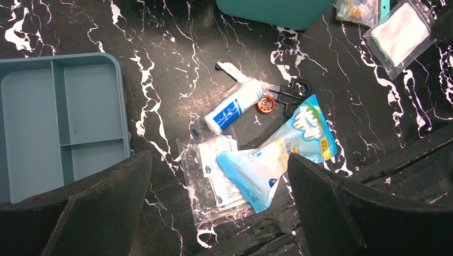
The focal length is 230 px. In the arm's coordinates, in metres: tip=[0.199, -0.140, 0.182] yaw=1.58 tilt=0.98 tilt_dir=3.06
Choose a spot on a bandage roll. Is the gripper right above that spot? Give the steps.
Bandage roll: at (235, 105)
Spot straight below the gripper: (203, 154)
Gap right in the picture ≈ 0.038 m
Gap up in the picture ≈ 0.063 m
Picture right, in the arm's axes = (cos(yaw), sin(yaw)) = (cos(1.58), sin(1.58)) = (-0.009, 1.000)
Picture up, in the arm's axes = (-sin(yaw), cos(yaw)) = (-1.000, -0.009)
Move = gap right × picture right + gap up × picture up = 0.038 × (-0.009, 1.000) + 0.063 × (-1.000, -0.009) = (-0.063, 0.037) m
Goal = tip + move = (0.199, -0.140) + (-0.063, 0.037) = (0.136, -0.103) m
Length of the move = √((-0.063)² + 0.037²) = 0.073 m
Lined up (within 0.02 m)? 0.073 ≥ 0.02, so no
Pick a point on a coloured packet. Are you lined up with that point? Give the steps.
Coloured packet: at (254, 167)
Spot straight below the gripper: (203, 154)
Gap right in the picture ≈ 0.060 m
Gap up in the picture ≈ -0.016 m
Picture right, in the arm's axes = (cos(yaw), sin(yaw)) = (cos(1.58), sin(1.58)) = (-0.009, 1.000)
Picture up, in the arm's axes = (-sin(yaw), cos(yaw)) = (-1.000, -0.009)
Move = gap right × picture right + gap up × picture up = 0.060 × (-0.009, 1.000) + (-0.016) × (-1.000, -0.009) = (0.015, 0.060) m
Goal = tip + move = (0.199, -0.140) + (0.015, 0.060) = (0.214, -0.080) m
Length of the move = √(0.015² + 0.060²) = 0.062 m
Lined up (within 0.02 m)? 0.062 ≥ 0.02, so no
